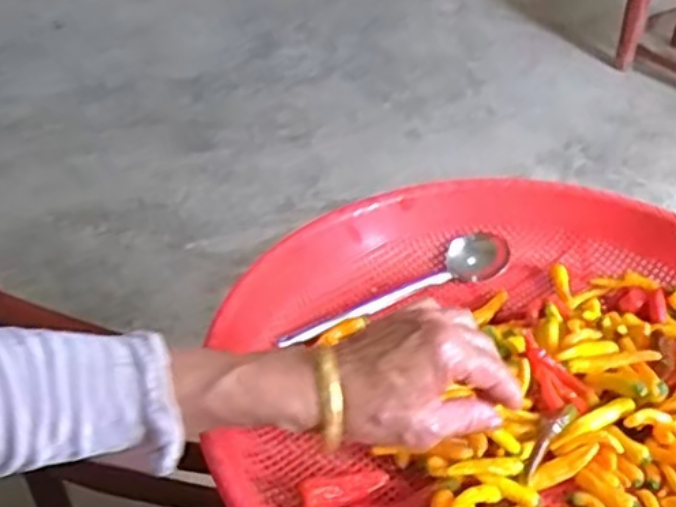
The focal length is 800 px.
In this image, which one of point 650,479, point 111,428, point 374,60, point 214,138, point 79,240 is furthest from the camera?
point 374,60

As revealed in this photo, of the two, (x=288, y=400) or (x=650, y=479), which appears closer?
(x=288, y=400)

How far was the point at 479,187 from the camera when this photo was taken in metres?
0.73

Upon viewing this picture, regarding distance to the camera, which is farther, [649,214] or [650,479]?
[649,214]

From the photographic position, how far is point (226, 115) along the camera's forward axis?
5.799ft

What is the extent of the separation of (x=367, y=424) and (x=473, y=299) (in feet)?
1.01

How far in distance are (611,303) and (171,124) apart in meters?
1.26

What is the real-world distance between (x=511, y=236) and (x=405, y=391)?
1.190 feet

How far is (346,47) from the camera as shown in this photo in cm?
203.6

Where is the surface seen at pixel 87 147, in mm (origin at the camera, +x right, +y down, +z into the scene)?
(-516, -216, 1737)

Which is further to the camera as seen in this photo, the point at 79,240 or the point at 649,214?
the point at 79,240

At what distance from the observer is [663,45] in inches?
78.70

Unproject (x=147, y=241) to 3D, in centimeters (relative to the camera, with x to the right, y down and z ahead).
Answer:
(-33.0, -1.8, 144.0)

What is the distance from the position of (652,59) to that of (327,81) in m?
0.80

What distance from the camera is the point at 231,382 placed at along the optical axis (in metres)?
0.41

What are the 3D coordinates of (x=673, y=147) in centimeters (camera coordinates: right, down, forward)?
(72.3, -22.7, 169.1)

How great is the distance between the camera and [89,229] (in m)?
1.48

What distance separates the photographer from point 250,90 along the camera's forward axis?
6.206 feet

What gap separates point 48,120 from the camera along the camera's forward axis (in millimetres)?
1798

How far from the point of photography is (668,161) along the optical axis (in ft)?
5.39

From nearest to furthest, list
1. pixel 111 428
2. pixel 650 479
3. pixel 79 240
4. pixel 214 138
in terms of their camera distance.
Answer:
pixel 111 428 < pixel 650 479 < pixel 79 240 < pixel 214 138

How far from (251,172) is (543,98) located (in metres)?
0.72

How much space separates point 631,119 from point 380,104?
0.56 m
